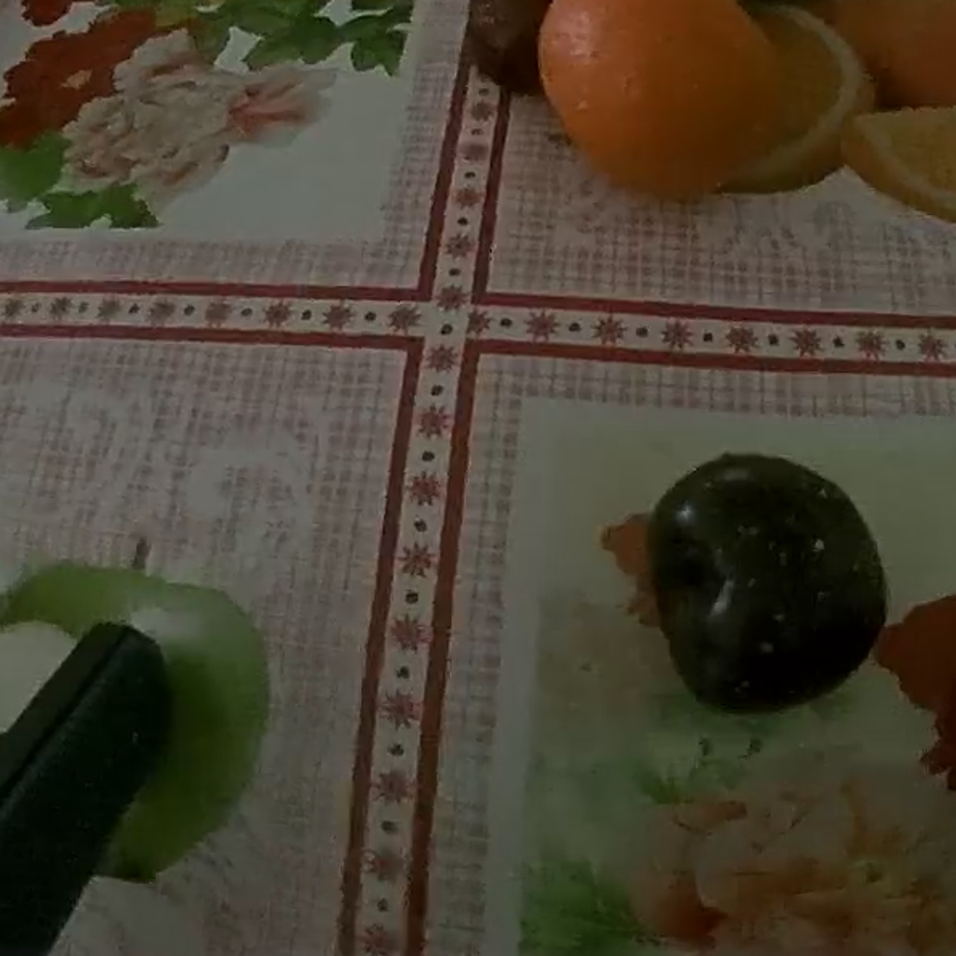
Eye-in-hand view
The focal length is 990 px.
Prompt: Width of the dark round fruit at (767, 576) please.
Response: ~0.024 m

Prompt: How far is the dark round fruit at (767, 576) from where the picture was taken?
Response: ~0.097 m

